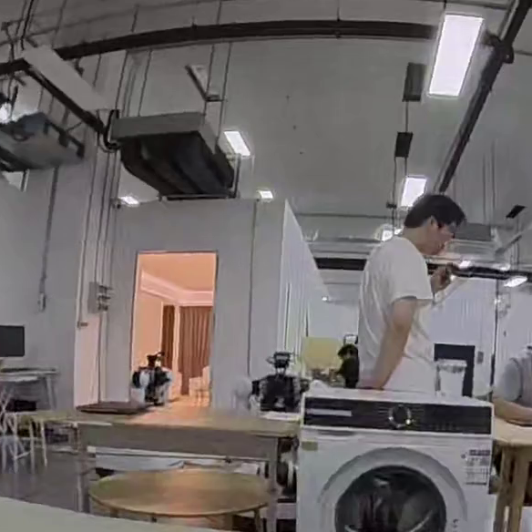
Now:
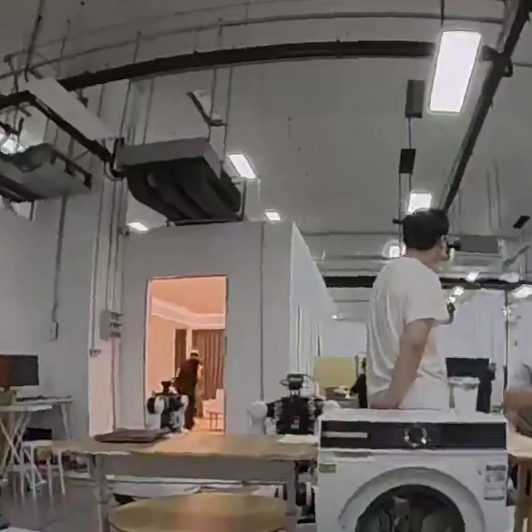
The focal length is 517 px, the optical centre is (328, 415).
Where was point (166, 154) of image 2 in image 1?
[160, 127]
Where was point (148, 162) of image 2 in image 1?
[143, 135]
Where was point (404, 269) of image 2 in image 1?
[393, 251]
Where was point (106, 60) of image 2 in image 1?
[103, 31]
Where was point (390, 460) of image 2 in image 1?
[373, 440]
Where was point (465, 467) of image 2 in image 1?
[448, 451]
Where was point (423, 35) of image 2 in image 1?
[425, 18]
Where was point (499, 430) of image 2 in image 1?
[484, 415]
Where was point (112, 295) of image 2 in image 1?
[101, 268]
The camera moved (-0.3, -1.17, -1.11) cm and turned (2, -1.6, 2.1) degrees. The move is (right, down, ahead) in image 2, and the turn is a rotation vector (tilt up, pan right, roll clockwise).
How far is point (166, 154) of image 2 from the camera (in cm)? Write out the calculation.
In image 1: (160, 127)
Lens distortion: too large to triangulate
Depth ≈ 488.0 cm
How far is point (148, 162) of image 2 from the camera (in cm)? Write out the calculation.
In image 1: (143, 135)
Lens distortion: too large to triangulate
Depth ≈ 490.1 cm
